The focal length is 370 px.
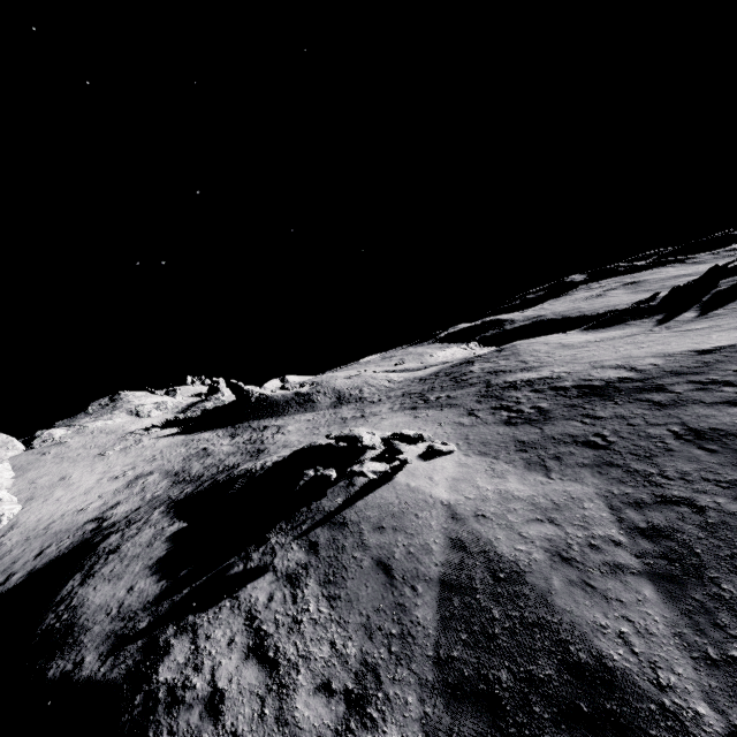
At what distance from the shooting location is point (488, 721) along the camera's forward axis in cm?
564

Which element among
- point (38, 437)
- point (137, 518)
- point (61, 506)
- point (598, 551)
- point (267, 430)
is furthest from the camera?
point (38, 437)

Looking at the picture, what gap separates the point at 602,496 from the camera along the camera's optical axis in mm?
9312

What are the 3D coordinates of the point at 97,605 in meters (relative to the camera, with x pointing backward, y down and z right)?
(-10.77, 6.91, -7.92)

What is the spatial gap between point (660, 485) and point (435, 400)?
15479mm

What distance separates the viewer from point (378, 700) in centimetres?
641

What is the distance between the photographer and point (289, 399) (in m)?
44.7

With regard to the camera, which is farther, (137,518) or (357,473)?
(137,518)

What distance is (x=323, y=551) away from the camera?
10.3m

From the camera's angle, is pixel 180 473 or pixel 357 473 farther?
pixel 180 473

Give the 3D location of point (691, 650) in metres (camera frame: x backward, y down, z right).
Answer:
(-5.57, 4.25, 4.88)

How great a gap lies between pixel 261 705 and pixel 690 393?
1549cm

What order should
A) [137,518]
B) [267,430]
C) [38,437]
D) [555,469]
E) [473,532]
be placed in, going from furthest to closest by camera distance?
[38,437], [267,430], [137,518], [555,469], [473,532]

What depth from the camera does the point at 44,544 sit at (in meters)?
20.4

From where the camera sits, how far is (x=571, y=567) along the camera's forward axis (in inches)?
297

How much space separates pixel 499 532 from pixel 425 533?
1.92 m

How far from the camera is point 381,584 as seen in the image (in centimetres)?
871

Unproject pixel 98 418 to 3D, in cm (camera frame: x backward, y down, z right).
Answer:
(-5356, 728, -3925)

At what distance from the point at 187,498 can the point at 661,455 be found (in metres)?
20.0

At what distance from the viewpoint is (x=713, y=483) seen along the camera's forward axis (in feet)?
27.6

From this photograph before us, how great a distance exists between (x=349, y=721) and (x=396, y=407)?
68.9 ft

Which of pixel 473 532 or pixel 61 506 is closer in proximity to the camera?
pixel 473 532

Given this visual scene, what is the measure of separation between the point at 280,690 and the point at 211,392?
7135cm
